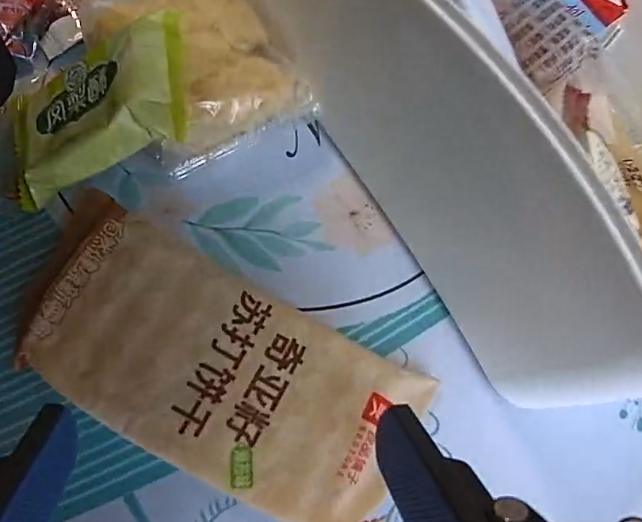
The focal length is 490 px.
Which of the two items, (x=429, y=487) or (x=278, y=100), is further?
(x=278, y=100)

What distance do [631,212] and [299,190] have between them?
4.43 inches

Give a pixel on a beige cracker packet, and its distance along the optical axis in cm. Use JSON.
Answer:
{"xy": [224, 360], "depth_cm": 13.2}

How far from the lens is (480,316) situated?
153 millimetres

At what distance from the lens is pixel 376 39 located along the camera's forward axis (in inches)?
5.15

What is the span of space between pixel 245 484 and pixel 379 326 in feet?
0.226

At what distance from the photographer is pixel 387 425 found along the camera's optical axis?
0.110m

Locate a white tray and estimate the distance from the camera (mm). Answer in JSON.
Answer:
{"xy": [462, 178], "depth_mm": 131}

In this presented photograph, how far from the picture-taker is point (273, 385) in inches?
5.21

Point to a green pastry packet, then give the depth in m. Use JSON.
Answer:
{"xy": [97, 106], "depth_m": 0.128}

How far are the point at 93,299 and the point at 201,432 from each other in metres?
0.049

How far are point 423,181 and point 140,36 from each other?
3.82 inches

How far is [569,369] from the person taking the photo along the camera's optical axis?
0.122 meters

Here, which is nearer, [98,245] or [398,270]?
[98,245]

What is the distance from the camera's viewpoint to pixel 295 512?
12.0 cm

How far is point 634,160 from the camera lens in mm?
193

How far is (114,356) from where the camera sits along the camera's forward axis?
124mm

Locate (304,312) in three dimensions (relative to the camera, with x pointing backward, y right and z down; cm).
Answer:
(-14.4, -0.5, 1.5)

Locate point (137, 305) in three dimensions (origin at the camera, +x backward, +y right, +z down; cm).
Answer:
(-13.1, -5.2, 1.3)
